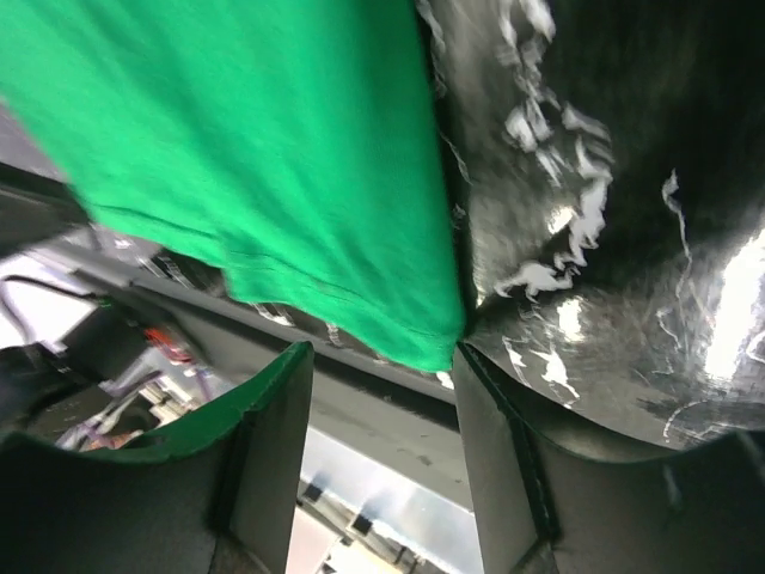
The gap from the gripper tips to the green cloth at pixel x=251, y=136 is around 0.074 m.
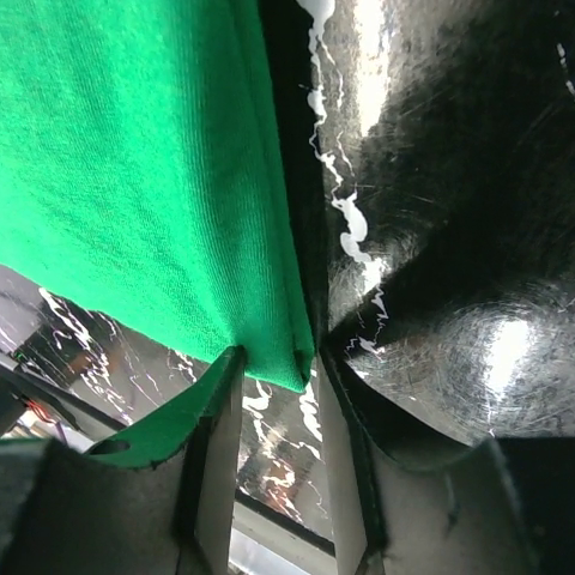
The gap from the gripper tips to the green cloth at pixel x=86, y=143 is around 0.081 m.
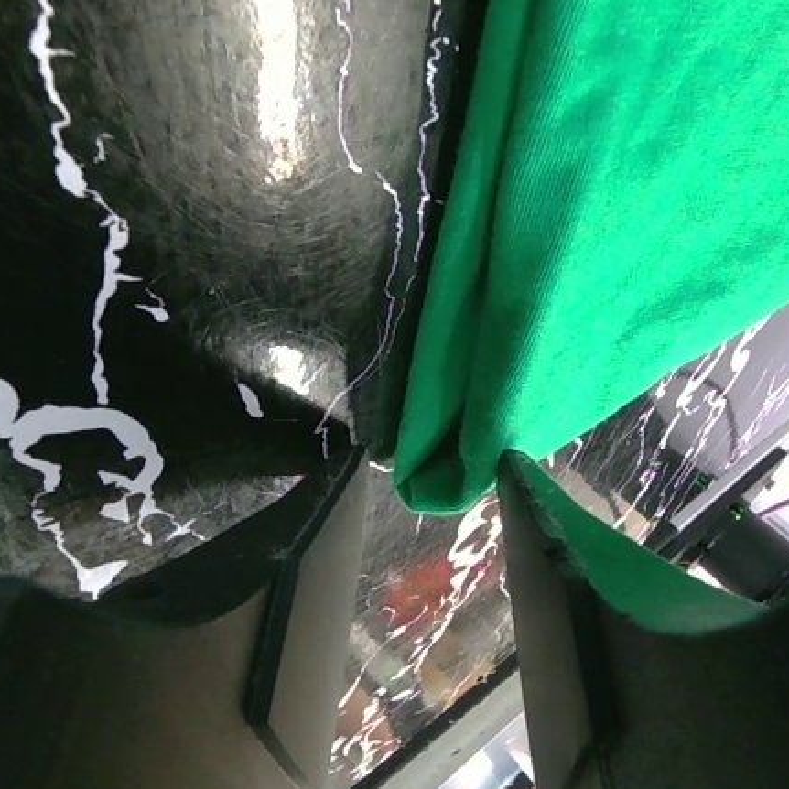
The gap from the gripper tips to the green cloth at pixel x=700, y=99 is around 0.087 m.
